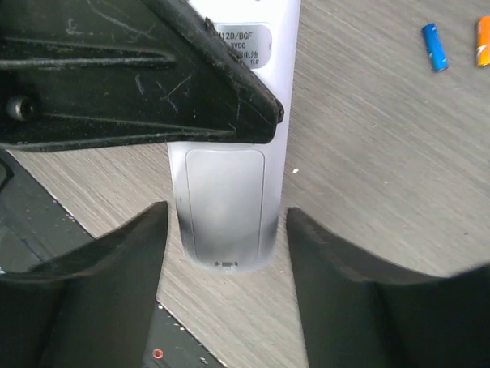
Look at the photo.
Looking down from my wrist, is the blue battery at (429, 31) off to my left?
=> Nope.
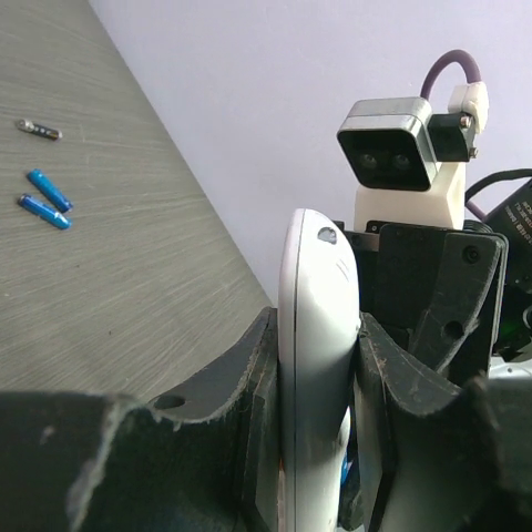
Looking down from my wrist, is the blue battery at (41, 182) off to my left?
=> Yep.
